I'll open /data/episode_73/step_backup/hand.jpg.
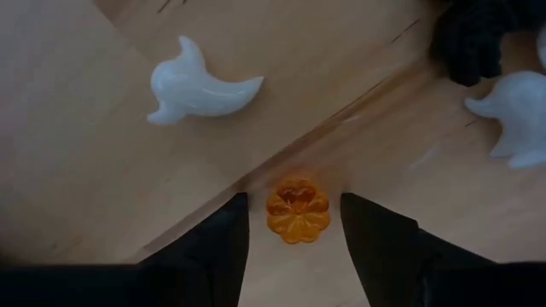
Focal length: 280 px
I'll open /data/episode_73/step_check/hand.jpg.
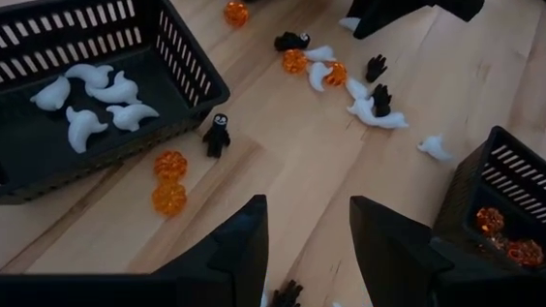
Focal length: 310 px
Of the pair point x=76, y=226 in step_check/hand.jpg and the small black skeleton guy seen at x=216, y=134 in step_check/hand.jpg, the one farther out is the small black skeleton guy seen at x=216, y=134 in step_check/hand.jpg.
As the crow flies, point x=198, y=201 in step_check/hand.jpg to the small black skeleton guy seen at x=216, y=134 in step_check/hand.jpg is 5.2 centimetres.
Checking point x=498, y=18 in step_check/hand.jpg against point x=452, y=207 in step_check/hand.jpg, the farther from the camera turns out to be point x=498, y=18 in step_check/hand.jpg.
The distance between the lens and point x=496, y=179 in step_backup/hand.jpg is 10.7 centimetres.
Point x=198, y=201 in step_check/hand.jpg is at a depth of 23.1 centimetres.
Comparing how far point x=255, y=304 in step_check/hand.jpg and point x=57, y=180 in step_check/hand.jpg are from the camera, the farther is point x=57, y=180 in step_check/hand.jpg.
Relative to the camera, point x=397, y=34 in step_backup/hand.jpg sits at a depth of 8.2 centimetres.
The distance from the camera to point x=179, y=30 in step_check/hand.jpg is 22.6 centimetres.
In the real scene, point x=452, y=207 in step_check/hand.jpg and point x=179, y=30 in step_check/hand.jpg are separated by 25.4 centimetres, point to point.
